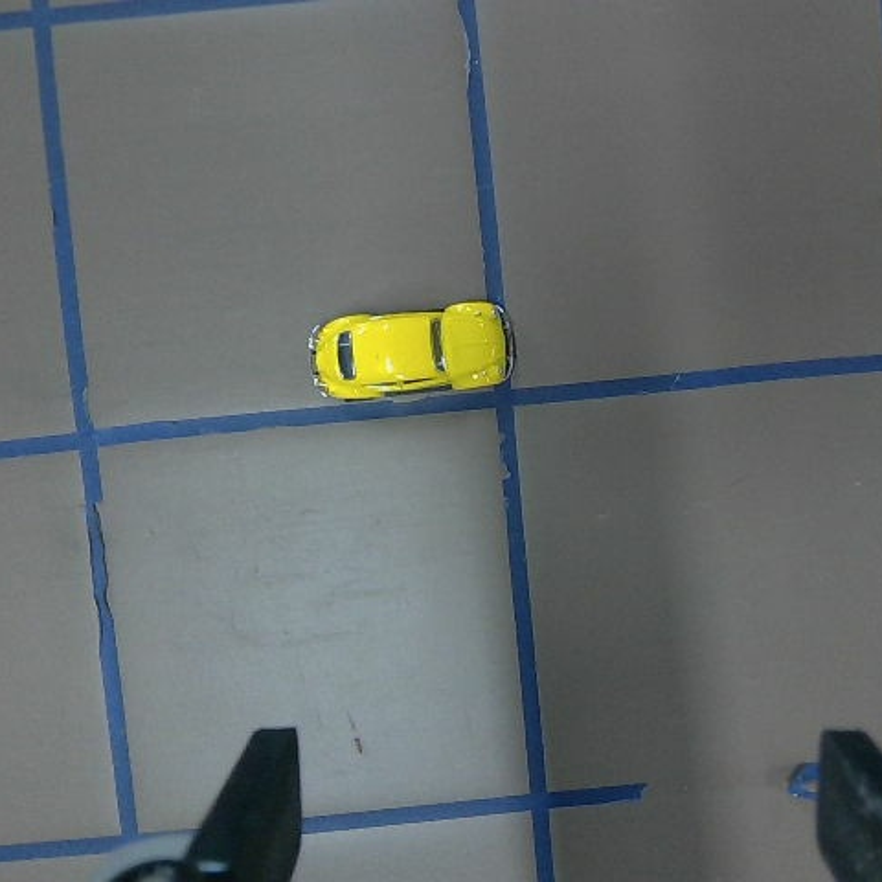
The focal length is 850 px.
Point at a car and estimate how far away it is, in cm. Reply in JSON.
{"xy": [454, 348], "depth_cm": 46.2}
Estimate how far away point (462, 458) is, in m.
0.497
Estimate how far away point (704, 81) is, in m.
0.490
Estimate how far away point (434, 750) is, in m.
0.503
